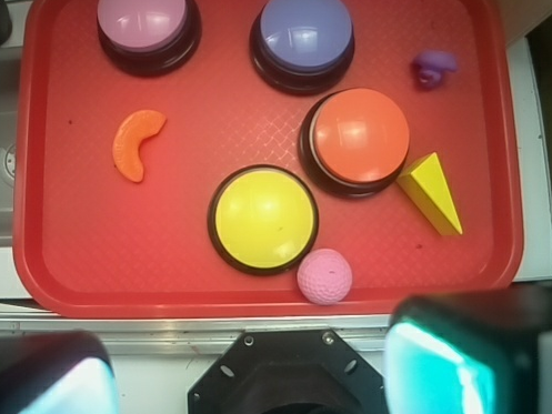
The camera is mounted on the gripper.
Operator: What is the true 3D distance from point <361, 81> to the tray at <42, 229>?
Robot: ~29.6 cm
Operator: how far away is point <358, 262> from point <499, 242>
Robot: ~12.4 cm
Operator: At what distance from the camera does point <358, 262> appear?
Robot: ~30.2 cm
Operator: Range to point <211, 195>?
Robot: ~30.0 cm
